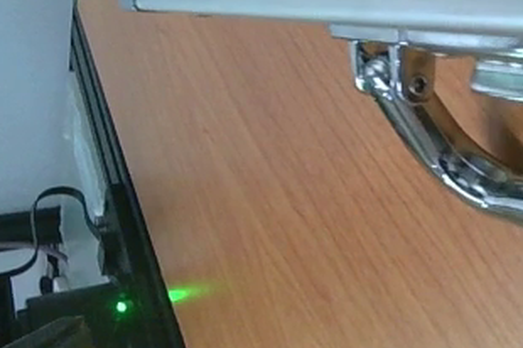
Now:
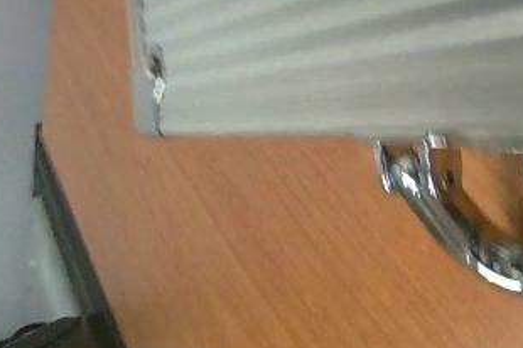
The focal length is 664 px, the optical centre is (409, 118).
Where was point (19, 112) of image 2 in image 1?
out of view
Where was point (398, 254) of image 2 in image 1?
hidden
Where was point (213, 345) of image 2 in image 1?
[222, 219]
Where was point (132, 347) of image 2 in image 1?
[150, 219]
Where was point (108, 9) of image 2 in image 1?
out of view
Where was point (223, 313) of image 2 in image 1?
[233, 188]
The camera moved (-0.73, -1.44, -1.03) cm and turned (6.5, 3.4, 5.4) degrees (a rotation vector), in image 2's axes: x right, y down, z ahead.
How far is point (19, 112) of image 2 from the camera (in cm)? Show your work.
Match in image 1: out of view, so can't triangulate
Estimated depth ≈ 55.9 cm
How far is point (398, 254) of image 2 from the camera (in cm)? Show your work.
Match in image 1: hidden, so can't triangulate
Estimated depth ≈ 18.3 cm
